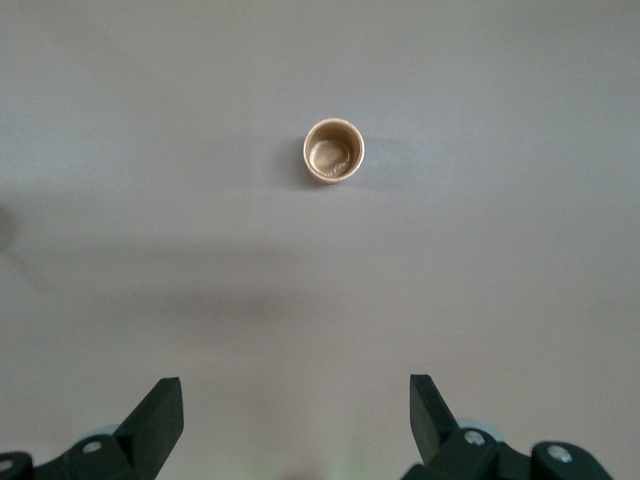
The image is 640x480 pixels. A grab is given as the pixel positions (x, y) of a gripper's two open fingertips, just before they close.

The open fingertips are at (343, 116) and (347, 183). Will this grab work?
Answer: Yes

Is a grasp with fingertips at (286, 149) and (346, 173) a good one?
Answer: No

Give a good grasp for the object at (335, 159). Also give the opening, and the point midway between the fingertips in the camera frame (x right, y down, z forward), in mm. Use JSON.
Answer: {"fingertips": [[305, 130], [366, 150]], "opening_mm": 90, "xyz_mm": [19, -141, 542]}

